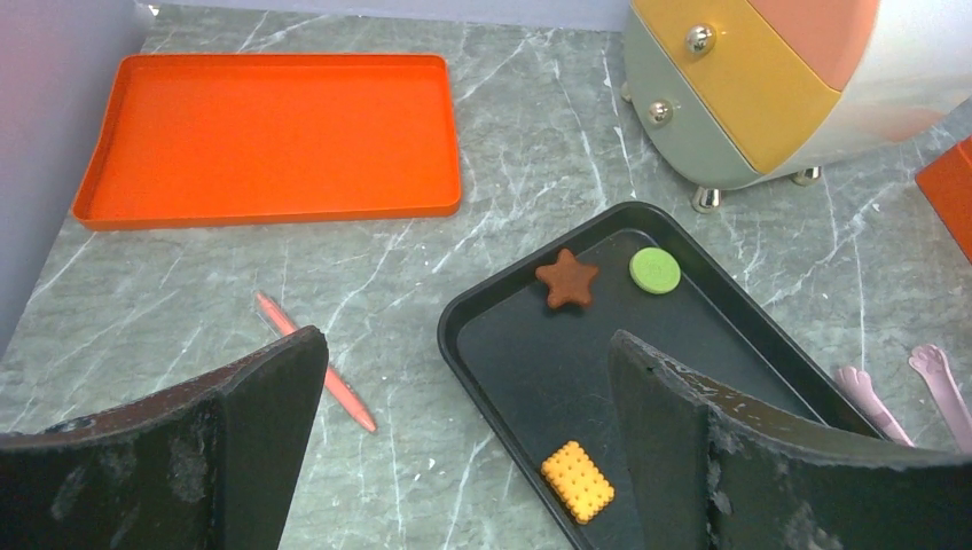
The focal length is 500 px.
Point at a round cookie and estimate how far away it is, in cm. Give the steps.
Position in the image: (656, 272)
Opposite edges: (629, 270), (680, 270)
Apparent size = 680 - 629 = 51 px
Physical size: about 4.6 cm
Distance from the camera = focal length * physical size / apparent size = 500 * 4.6 / 51 = 45.1 cm
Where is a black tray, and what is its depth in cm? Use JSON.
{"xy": [524, 352], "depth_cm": 39.4}
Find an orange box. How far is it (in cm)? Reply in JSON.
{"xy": [942, 178], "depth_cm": 49.8}
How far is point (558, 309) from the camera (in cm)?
41.4
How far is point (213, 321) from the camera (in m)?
0.382
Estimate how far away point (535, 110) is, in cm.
52.2
